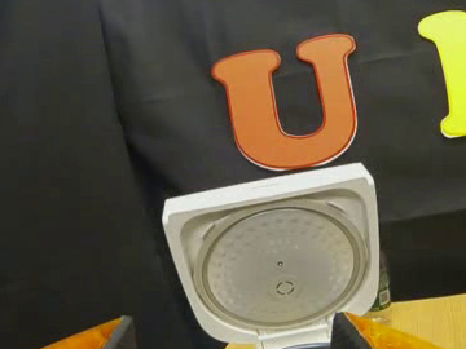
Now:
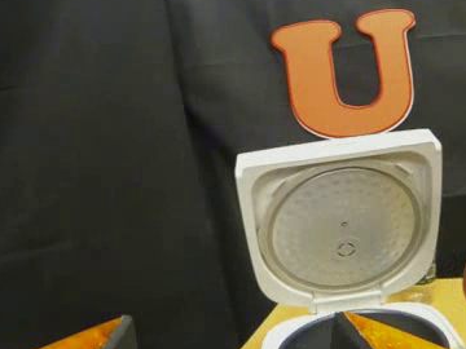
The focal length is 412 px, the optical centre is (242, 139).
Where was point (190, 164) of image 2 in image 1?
[135, 203]
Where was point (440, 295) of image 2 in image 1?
[398, 318]
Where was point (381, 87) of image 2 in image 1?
[324, 114]
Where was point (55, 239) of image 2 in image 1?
[5, 281]
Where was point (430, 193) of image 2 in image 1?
[367, 226]
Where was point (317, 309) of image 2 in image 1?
[264, 345]
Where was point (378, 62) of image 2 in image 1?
[320, 89]
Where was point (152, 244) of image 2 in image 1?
[104, 282]
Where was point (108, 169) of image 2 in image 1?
[53, 209]
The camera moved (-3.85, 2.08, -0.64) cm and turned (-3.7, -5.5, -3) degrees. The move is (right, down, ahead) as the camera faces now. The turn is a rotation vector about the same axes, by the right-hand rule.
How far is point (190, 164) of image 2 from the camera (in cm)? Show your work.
Match in image 1: (135, 203)
Lens distortion: too large to triangulate
Estimated depth ~ 97.0 cm
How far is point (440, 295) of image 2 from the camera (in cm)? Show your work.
Match in image 1: (398, 318)
Lens distortion: too large to triangulate
Estimated depth ~ 63.6 cm
